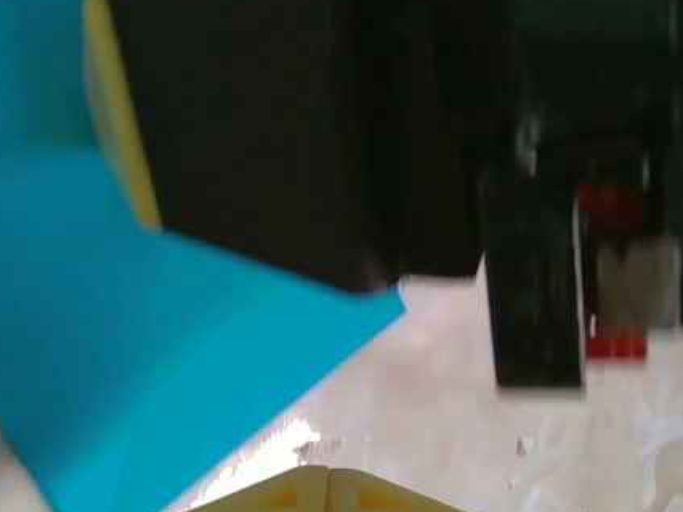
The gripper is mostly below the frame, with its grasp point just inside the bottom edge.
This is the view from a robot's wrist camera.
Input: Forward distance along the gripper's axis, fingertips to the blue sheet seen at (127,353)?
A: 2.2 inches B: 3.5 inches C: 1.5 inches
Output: C: 1.5 inches
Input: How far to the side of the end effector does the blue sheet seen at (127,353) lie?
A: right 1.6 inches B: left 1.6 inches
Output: B: left 1.6 inches
